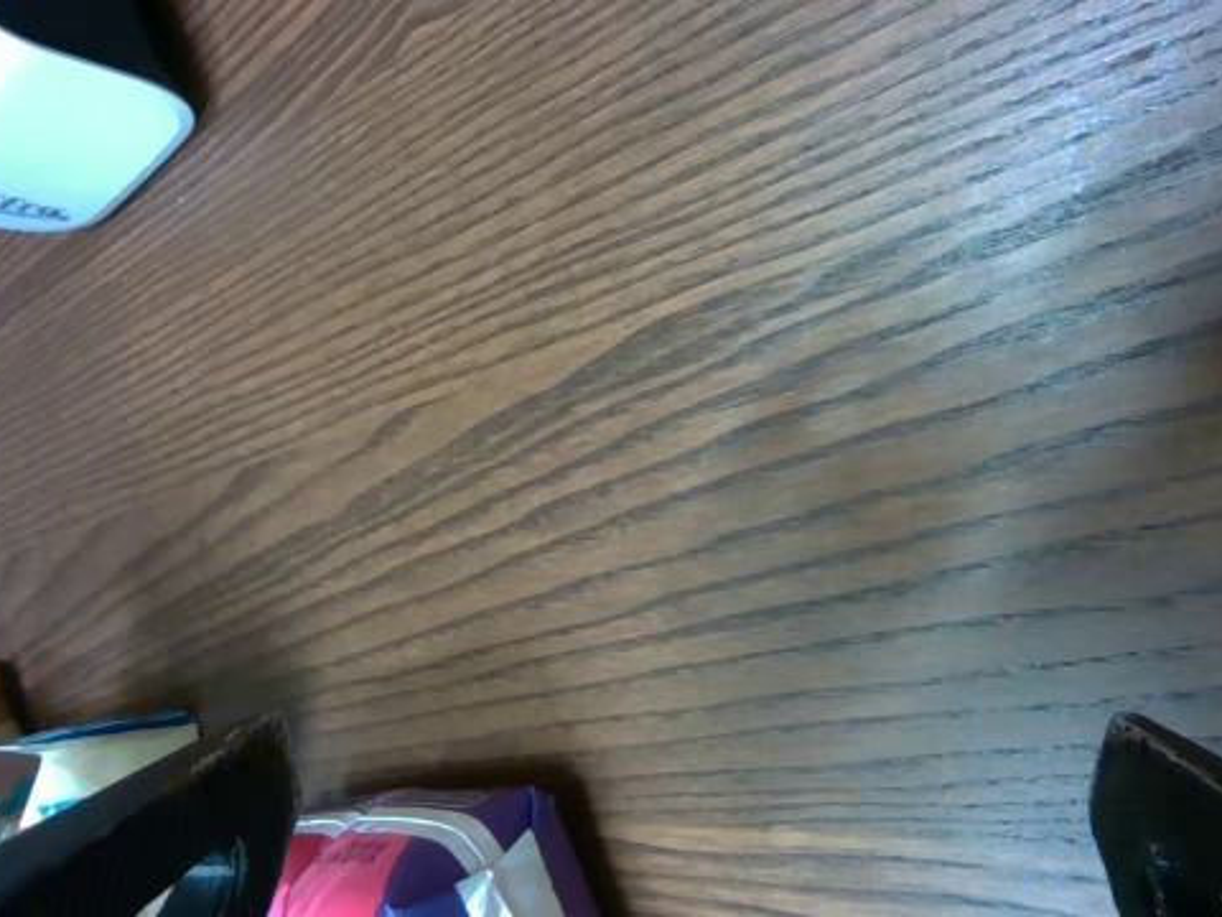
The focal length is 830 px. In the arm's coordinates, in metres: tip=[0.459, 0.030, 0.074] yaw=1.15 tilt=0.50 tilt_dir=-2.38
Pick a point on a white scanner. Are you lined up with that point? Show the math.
White scanner: at (39, 115)
Going straight down, the gripper lands at: (873, 543)
Gap right in the picture: about -0.210 m
Gap up in the picture: about 0.089 m
Picture right, in the arm's axes = (cos(yaw), sin(yaw)) = (cos(1.15), sin(1.15)) = (0.408, 0.913)
Picture up, in the arm's axes = (-sin(yaw), cos(yaw)) = (-0.913, 0.408)
Move = gap right * picture right + gap up * picture up = -0.210 * (0.408, 0.913) + 0.089 * (-0.913, 0.408) = (-0.167, -0.155) m
New position = tip + move = (0.459, 0.030) + (-0.167, -0.155) = (0.292, -0.125) m
Length of the move = sqrt((-0.167)^2 + (-0.155)^2) = 0.228 m
Lined up (within 0.02 m)? 0.228 >= 0.02, so no
